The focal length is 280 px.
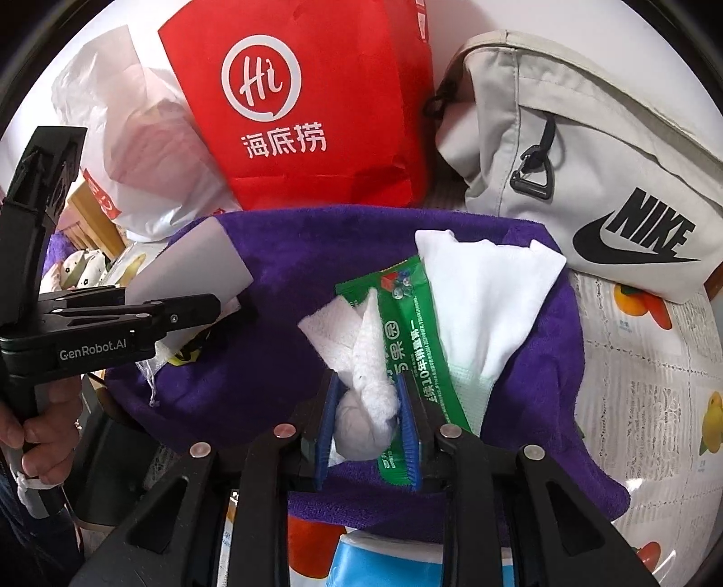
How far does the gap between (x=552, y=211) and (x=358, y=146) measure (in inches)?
6.17

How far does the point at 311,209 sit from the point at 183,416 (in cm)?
20.1

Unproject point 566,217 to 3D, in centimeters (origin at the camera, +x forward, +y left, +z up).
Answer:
(15.7, -14.5, 6.5)

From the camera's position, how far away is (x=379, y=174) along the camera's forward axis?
0.697 feet

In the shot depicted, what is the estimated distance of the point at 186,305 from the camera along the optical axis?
136 millimetres

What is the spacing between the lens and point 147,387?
18.3cm

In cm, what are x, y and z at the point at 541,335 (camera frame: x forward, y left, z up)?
(13.4, -9.8, -1.6)

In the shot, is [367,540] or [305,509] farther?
[305,509]

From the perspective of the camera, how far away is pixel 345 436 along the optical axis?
103 mm

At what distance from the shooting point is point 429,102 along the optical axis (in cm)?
19.5

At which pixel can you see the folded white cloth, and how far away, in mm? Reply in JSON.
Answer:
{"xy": [488, 297], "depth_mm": 137}

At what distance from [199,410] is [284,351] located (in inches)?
3.29

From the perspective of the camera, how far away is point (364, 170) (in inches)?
8.38

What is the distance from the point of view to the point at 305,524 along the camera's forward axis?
0.412 feet

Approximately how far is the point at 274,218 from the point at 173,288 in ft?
0.413

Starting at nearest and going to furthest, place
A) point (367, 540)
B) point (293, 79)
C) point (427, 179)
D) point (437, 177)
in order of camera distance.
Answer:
point (367, 540), point (293, 79), point (427, 179), point (437, 177)

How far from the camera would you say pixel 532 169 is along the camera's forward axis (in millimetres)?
154

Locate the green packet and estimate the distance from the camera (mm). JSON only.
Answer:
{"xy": [407, 325], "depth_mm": 151}

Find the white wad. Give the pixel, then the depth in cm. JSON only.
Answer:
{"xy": [366, 406], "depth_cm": 10.7}

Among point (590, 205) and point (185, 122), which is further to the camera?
point (185, 122)
